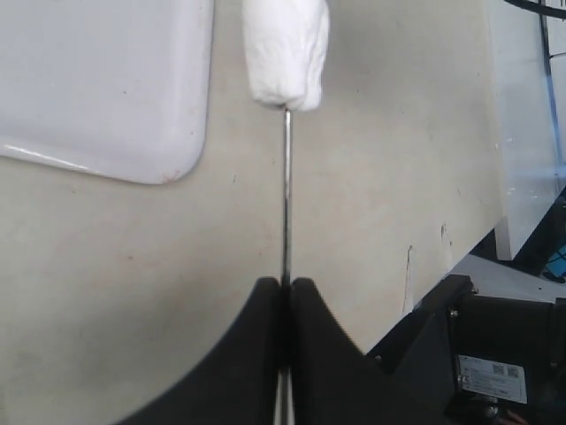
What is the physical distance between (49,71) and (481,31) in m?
0.755

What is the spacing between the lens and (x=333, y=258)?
0.334 meters

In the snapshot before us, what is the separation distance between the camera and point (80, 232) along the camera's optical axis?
0.182m

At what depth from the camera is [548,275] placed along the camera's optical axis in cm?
145.9

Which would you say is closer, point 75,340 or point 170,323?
point 75,340

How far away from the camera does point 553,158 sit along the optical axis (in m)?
1.319

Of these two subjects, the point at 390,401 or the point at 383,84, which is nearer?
the point at 390,401

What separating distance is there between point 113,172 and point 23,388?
88mm

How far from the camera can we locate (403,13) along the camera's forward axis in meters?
0.483

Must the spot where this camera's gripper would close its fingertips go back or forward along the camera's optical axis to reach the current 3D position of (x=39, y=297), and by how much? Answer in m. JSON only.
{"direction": "forward", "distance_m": 0.048}

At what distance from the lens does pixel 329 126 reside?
34.3 cm

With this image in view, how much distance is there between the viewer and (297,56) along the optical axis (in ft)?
0.328

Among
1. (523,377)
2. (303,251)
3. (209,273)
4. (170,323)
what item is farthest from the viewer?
(523,377)

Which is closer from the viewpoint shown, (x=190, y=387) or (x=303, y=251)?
(x=190, y=387)

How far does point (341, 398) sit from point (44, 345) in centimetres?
14.5

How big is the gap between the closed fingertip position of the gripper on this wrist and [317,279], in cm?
19.9

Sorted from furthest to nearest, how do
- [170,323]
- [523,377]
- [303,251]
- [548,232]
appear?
[548,232]
[523,377]
[303,251]
[170,323]

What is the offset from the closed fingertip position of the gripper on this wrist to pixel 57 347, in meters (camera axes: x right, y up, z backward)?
(-0.089, -0.028, -0.052)

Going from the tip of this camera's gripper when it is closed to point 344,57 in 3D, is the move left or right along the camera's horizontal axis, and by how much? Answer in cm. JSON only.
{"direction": "right", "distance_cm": 5.2}

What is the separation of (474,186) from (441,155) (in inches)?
5.48

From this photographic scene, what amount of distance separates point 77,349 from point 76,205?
0.058 m

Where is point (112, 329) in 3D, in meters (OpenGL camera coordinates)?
(-0.073, -0.059, -0.189)

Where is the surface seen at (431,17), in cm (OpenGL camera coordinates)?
(18.8, 22.1, -55.4)

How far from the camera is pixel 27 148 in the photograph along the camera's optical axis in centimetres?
16.4

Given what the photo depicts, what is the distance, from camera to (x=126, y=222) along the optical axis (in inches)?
7.80

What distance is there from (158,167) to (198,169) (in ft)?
0.100

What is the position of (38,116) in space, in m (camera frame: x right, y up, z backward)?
(-0.095, 0.030, -0.172)
